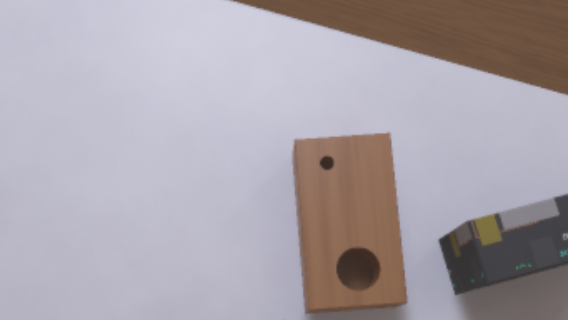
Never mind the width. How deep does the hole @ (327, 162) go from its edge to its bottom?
0.4 in.
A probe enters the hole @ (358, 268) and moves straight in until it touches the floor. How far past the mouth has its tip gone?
0.9 in.
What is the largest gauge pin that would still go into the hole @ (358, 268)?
0.7 in.
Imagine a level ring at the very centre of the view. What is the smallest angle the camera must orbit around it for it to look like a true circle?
14°.
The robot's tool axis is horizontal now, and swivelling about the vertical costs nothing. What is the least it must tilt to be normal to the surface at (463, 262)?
0°.
